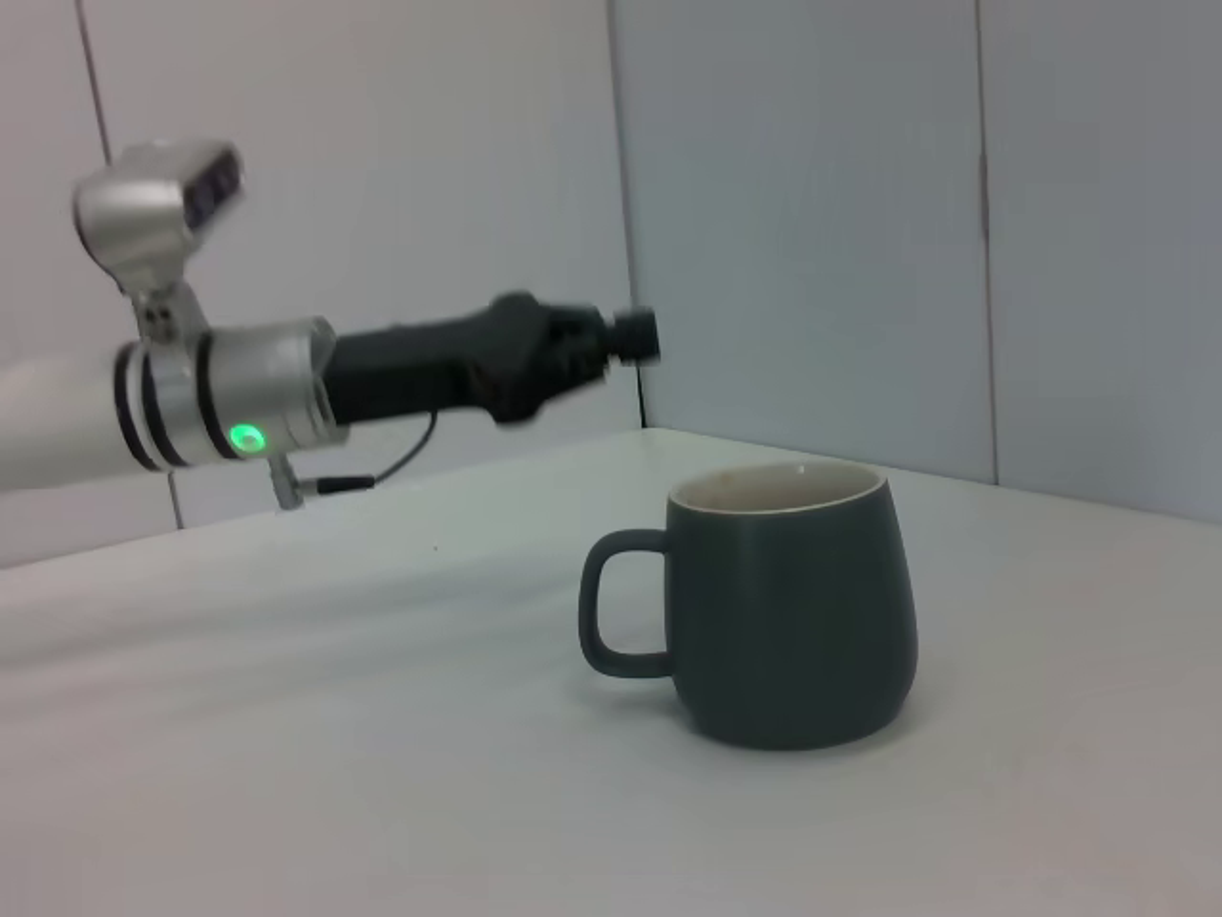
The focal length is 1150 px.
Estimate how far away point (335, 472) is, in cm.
89.0
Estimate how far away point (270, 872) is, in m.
0.37
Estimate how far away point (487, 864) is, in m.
0.36
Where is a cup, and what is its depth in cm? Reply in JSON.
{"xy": [791, 619], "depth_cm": 40.4}
